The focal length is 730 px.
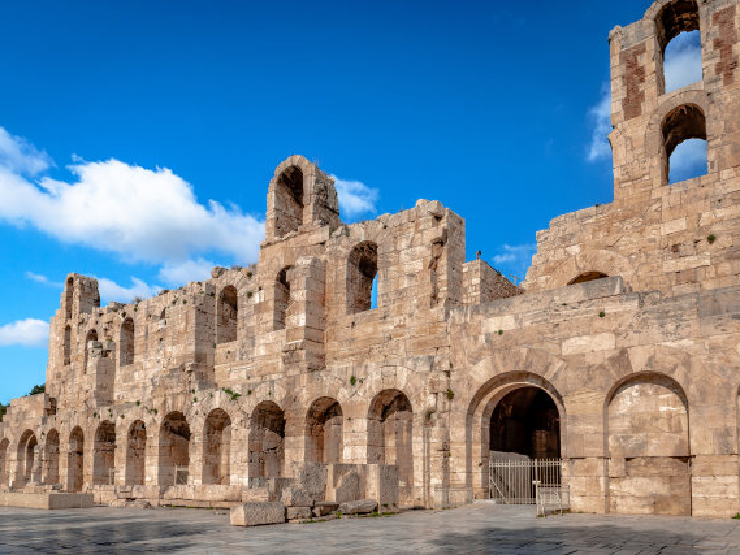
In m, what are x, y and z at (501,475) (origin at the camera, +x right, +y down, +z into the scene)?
(3.04, 4.58, 17.02)

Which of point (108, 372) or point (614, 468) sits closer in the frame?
point (614, 468)

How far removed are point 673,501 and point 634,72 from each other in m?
12.2

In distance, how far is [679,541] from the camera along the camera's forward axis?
9900 millimetres

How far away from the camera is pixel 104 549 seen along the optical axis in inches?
402

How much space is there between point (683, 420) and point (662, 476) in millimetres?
1130

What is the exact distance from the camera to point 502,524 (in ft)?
40.5

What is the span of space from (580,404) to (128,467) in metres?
18.1

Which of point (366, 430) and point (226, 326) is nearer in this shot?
point (366, 430)

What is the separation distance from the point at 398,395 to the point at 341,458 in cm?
260

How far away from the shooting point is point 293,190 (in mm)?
26345

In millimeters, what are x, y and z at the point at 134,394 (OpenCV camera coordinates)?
(-9304, 4626, 28862)

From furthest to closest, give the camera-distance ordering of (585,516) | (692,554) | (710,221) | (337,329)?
(337,329), (710,221), (585,516), (692,554)

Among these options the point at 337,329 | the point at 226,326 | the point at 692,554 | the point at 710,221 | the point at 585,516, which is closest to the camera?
the point at 692,554

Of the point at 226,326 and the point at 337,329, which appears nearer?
the point at 337,329

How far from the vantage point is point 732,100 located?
60.5 ft

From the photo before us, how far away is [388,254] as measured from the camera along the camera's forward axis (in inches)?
838

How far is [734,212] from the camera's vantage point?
17.6 m

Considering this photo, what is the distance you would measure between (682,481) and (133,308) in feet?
75.6

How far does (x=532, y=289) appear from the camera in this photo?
20.8 meters

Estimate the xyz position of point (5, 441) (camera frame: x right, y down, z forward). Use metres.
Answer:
(-17.96, 8.08, 35.95)

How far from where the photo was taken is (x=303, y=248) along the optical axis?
78.0 feet

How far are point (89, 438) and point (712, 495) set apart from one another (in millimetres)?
23129
